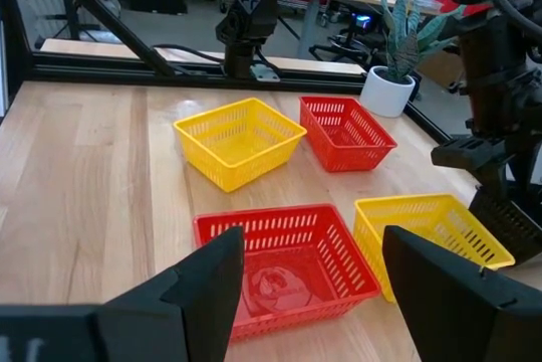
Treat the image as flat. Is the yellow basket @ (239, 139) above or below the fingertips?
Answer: above
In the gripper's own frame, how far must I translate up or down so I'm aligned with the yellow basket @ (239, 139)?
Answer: down by 2.4 inches
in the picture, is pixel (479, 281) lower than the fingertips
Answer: yes
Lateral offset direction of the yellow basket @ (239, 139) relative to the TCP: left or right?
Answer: left
